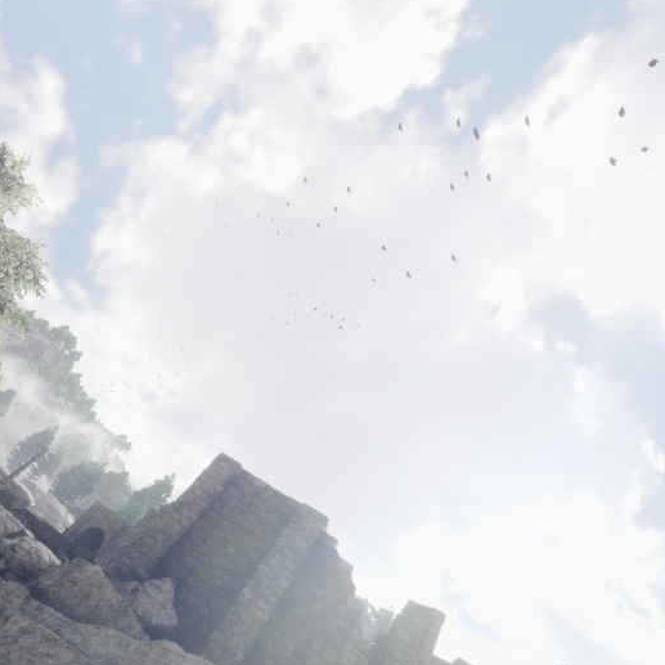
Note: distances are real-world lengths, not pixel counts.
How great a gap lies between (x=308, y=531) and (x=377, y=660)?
22.6 feet

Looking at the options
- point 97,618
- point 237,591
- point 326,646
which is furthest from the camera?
point 237,591

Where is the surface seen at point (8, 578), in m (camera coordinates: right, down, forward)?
(-10.62, 8.07, 12.16)

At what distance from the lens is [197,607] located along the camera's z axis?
1412 cm

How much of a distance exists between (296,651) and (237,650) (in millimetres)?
2042

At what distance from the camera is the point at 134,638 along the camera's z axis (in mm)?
10841

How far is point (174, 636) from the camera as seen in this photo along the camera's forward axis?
13380mm

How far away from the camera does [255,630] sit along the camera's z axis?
13.5 meters

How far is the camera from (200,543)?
624 inches

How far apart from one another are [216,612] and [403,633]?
6721 mm

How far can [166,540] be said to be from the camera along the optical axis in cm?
1559

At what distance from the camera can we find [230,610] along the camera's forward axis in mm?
13880

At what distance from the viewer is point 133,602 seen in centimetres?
1207

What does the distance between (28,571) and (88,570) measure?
2.02 meters

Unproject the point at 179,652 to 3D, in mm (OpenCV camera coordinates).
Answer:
(-4066, 8488, 9980)

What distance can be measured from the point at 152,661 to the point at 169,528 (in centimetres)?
677

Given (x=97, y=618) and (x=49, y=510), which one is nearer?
(x=97, y=618)

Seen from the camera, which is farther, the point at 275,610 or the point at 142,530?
the point at 142,530

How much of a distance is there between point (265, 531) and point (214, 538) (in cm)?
212

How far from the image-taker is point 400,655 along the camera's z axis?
528 inches

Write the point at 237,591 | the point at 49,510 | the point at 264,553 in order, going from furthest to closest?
the point at 49,510 → the point at 264,553 → the point at 237,591

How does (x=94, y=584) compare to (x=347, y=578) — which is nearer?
(x=94, y=584)

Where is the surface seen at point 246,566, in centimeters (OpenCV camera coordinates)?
(-345, 928, 1532)
